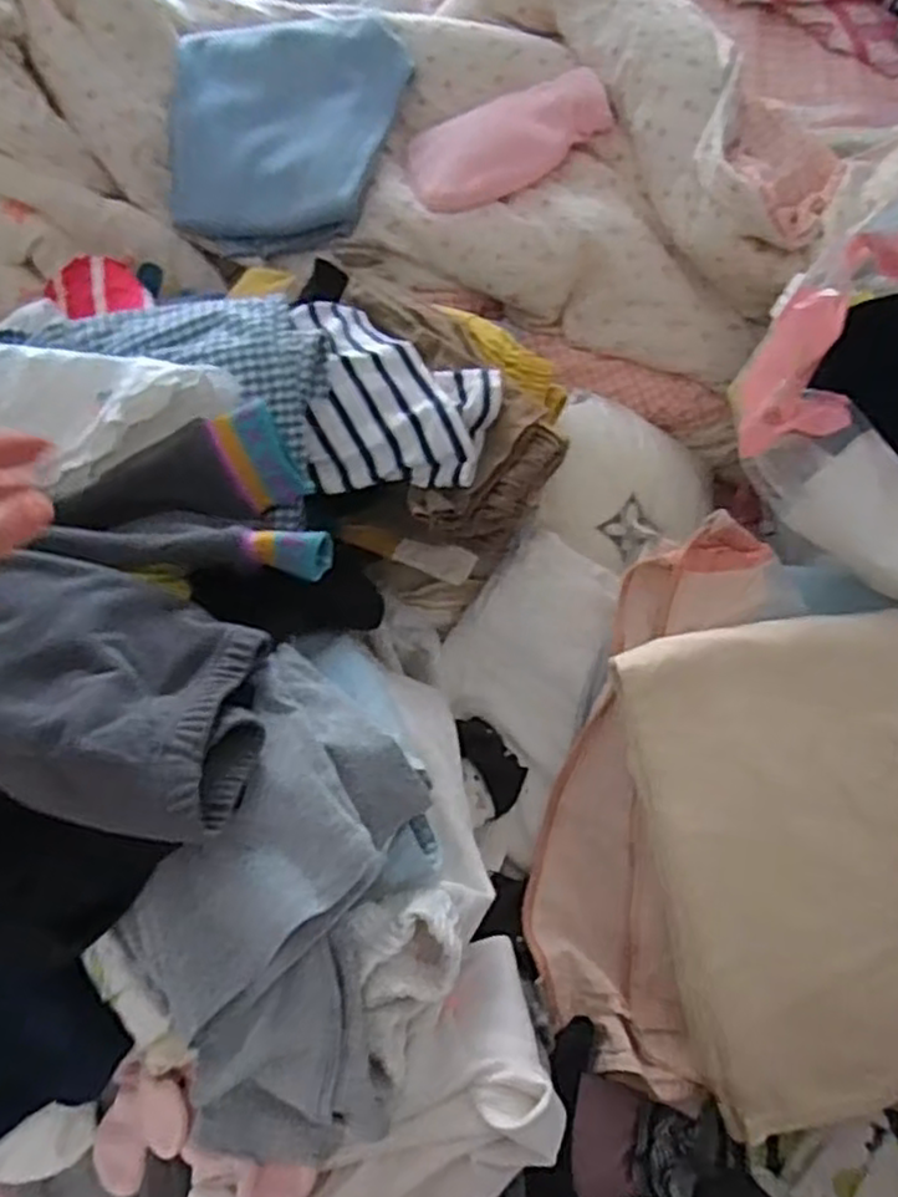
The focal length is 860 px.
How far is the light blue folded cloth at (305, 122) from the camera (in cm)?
79.4
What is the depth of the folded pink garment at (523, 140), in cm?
76.1
